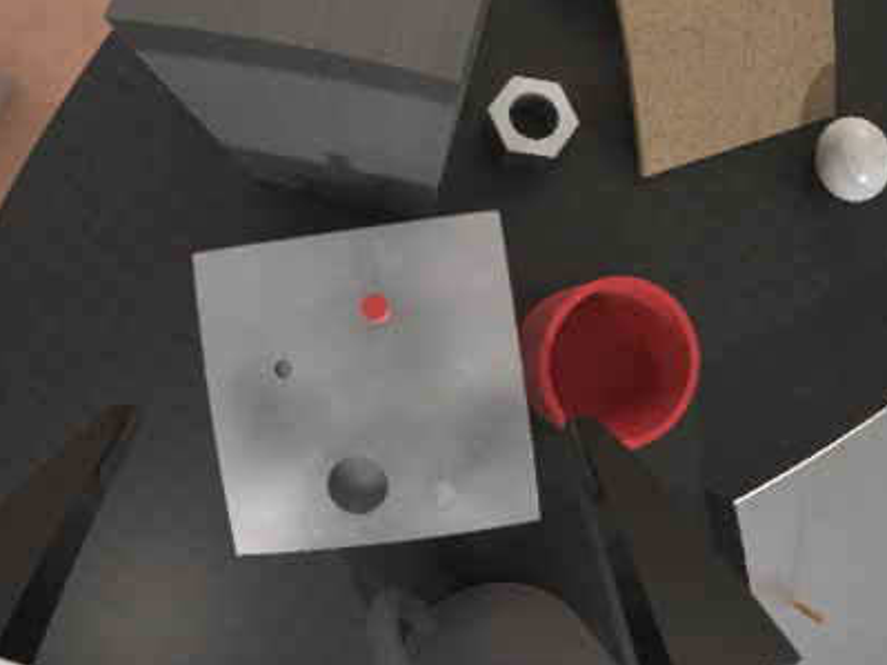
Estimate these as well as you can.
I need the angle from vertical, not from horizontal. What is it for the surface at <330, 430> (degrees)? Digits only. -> 90
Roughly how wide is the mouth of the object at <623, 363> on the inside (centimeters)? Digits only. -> 5
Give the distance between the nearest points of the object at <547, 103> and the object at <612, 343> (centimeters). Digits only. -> 5
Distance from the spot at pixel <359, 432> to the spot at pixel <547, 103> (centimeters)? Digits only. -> 15
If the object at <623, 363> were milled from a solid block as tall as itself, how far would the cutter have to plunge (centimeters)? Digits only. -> 4
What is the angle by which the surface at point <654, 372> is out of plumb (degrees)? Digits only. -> 1
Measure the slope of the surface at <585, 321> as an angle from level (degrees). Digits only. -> 0
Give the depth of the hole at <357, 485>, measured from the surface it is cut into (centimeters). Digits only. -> 2
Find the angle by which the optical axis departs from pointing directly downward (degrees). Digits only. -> 4
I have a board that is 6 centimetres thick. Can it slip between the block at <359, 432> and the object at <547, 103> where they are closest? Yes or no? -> no
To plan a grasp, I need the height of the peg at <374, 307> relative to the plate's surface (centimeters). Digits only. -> 2
